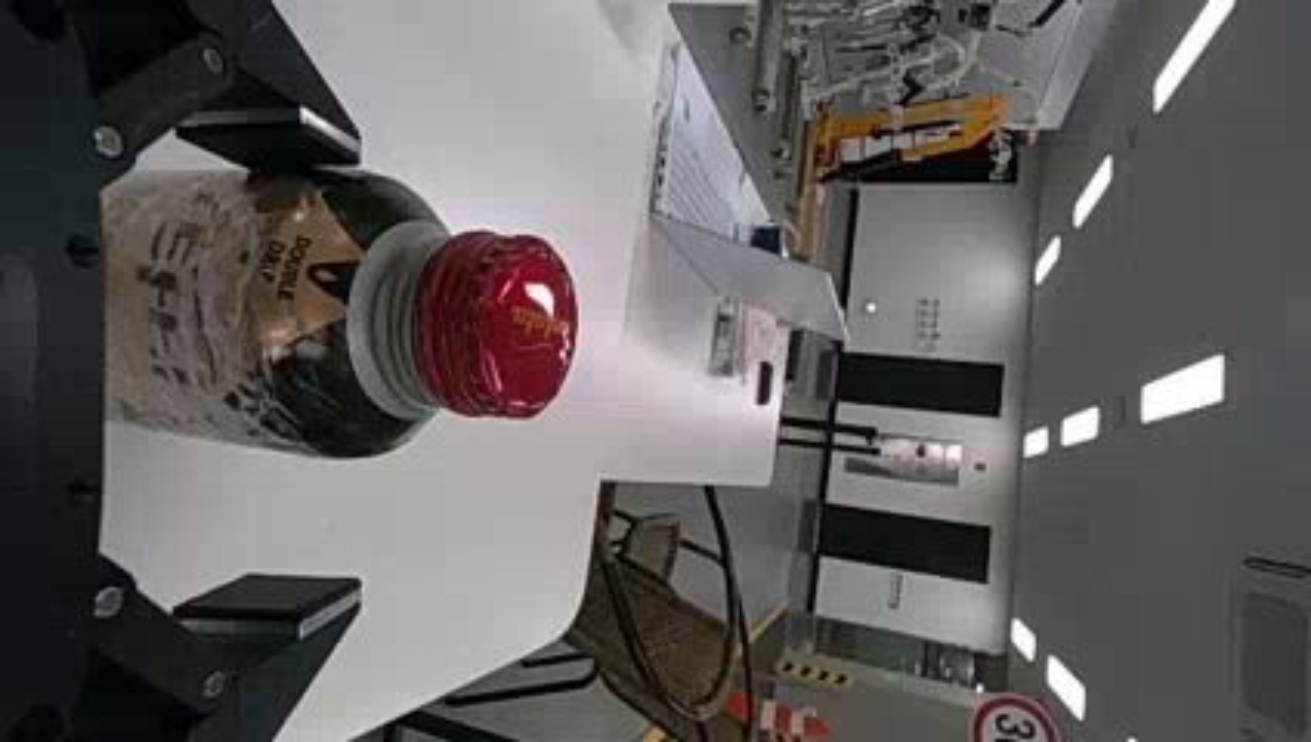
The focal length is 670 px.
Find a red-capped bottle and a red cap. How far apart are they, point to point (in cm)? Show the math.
Red-capped bottle: at (316, 319), depth ≈ 12.5 cm
Red cap: at (499, 301), depth ≈ 12.4 cm
Offset across the image ≈ 3.5 cm
Depth offset = 12.5 - 12.4 = 0.1 cm
Total distance = √(offset across the image² + depth offset²) = √(3.5² + 0.1²) = 3.5 cm
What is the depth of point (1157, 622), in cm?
414.7
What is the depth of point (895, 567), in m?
8.24
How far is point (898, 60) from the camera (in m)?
4.59
